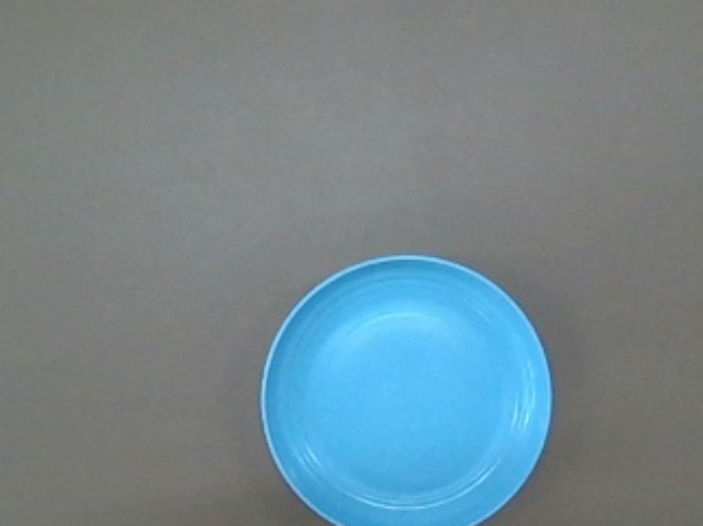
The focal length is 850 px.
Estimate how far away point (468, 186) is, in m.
0.589
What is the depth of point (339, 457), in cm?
59.3
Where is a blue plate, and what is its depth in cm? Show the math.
Pixel: (404, 385)
Opposite edges: (277, 464), (535, 335)
Size in pixels = √((535 − 277)² + (464 − 335)²) = 288 px
True size ≈ 19.6 cm
Depth = focal length × true size / size in pixels = 850 × 19.6 / 288 = 57.8 cm
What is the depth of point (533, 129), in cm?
58.7
